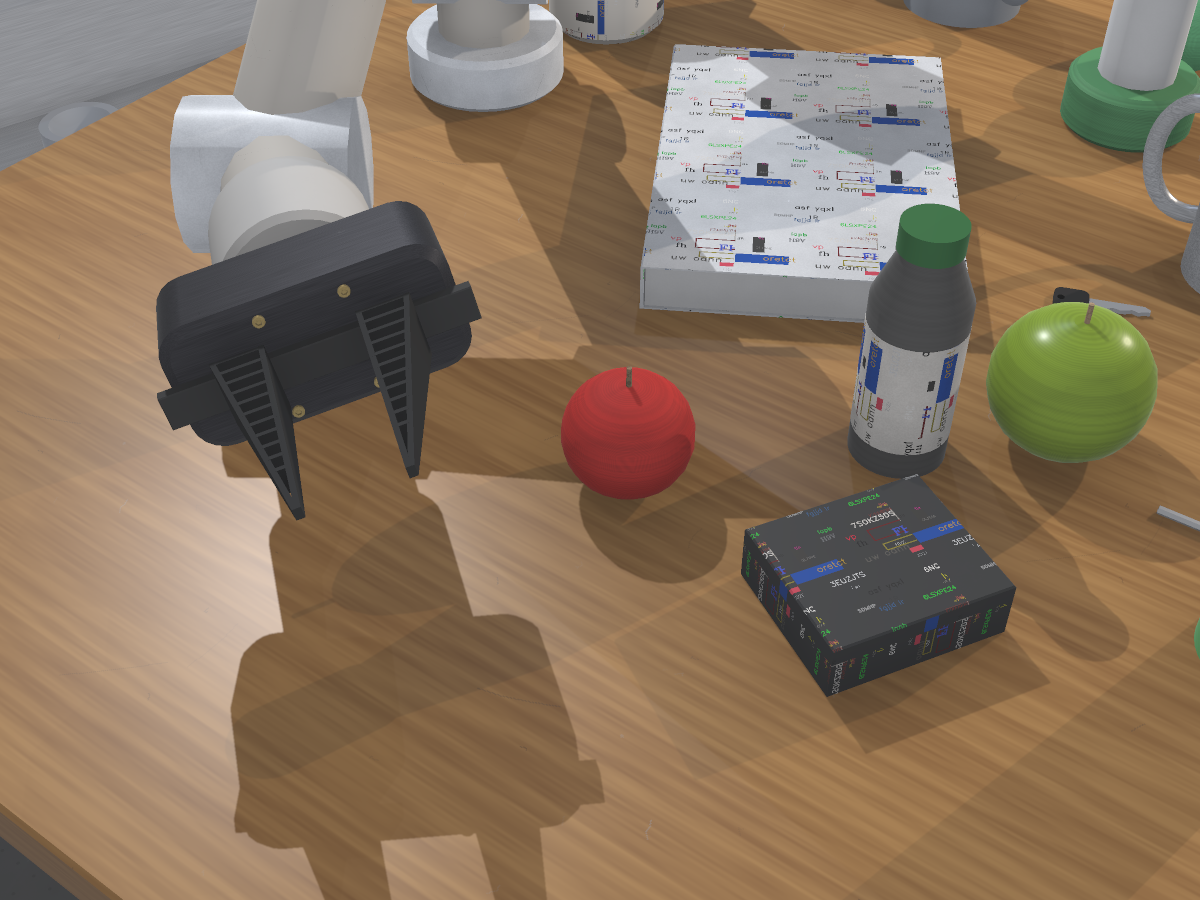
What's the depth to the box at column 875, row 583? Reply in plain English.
Depth: 615 mm.
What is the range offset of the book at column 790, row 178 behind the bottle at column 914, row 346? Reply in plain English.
I'd say 195 mm.
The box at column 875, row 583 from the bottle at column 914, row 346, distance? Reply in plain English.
My estimate is 109 mm.
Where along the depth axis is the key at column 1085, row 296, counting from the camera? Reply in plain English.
Close to 804 mm.
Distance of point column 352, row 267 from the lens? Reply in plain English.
Close to 571 mm.
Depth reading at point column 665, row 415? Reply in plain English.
Somewhere near 660 mm.
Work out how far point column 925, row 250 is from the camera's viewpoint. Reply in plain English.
Maybe 628 mm.
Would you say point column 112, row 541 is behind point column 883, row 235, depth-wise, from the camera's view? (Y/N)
N.
